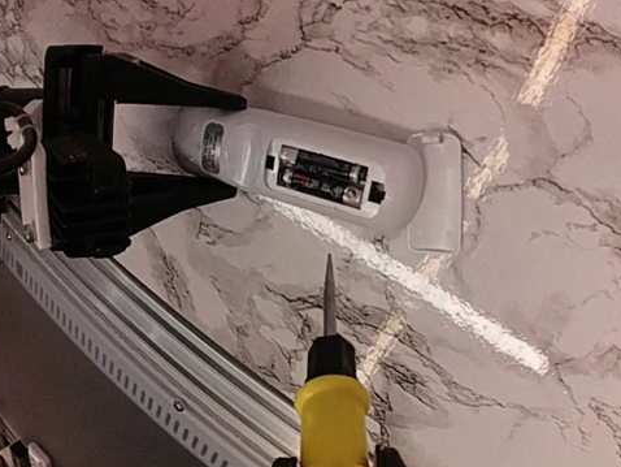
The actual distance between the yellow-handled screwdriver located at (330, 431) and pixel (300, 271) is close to 17.4 cm.
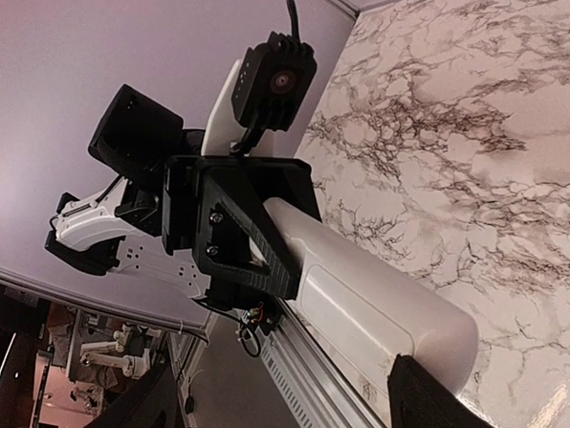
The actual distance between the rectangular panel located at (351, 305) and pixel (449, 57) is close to 50.9 cm.
